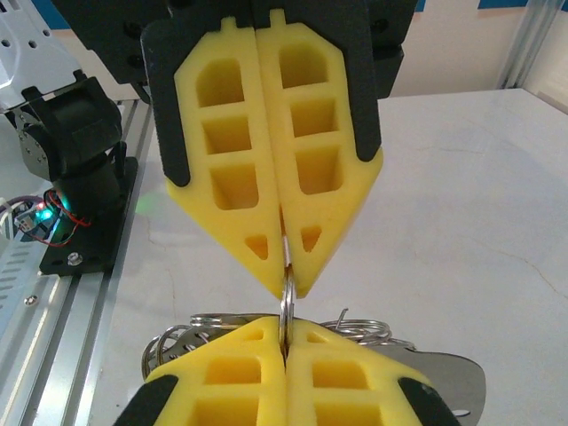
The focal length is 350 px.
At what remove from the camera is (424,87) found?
719 millimetres

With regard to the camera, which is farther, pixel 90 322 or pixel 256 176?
pixel 90 322

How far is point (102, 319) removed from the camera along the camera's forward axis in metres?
0.307

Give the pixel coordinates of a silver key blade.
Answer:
(453,377)

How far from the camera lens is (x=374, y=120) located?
0.080 metres

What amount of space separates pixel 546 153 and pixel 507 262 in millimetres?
256

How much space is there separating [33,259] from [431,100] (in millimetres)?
655

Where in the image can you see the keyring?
(287,296)

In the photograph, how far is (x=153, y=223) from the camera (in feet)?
1.304

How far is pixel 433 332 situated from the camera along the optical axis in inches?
11.67

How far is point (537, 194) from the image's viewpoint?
0.434m

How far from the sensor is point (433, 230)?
15.32 inches

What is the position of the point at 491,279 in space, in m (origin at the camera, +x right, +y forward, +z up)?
(0.204, 0.338, -0.065)

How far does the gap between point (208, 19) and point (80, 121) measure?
29.1cm

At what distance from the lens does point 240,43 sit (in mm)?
79

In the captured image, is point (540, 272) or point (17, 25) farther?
point (540, 272)

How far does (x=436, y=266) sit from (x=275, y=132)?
1.051 ft

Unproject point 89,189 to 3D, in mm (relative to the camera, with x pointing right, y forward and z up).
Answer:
(-200, 359, 24)

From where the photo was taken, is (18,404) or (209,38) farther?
(18,404)
